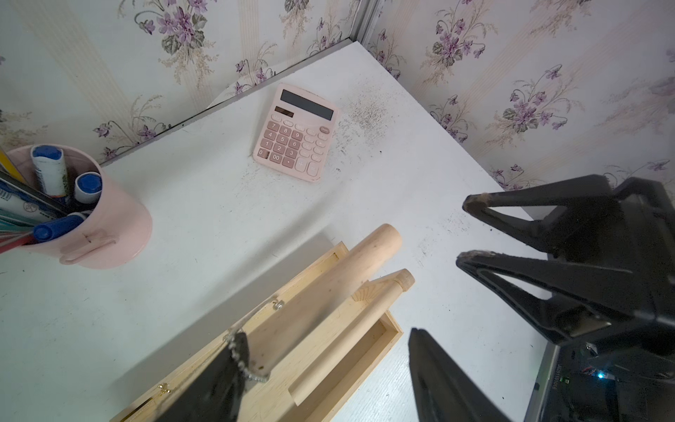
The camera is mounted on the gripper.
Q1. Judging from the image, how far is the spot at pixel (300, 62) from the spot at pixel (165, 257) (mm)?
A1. The distance of the spot at pixel (300, 62) from the spot at pixel (165, 257) is about 468 millimeters.

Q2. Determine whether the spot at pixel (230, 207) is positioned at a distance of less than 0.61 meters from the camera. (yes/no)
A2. yes

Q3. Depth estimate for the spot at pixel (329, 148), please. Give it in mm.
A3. Measured from the camera, the spot at pixel (329, 148) is 454 millimeters away.

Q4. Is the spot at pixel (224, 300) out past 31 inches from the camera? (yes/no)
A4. no

